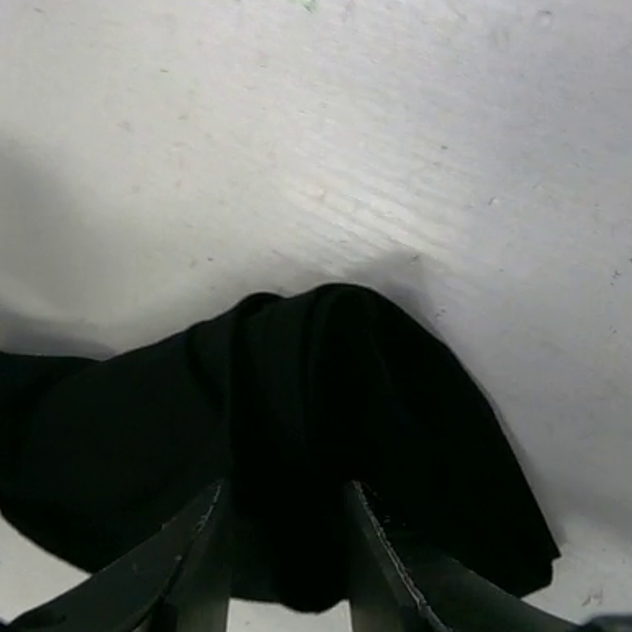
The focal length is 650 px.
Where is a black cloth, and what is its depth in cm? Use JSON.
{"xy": [300, 395], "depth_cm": 15.0}
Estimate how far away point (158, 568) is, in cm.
9.0
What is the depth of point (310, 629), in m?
0.23
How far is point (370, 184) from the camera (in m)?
0.15
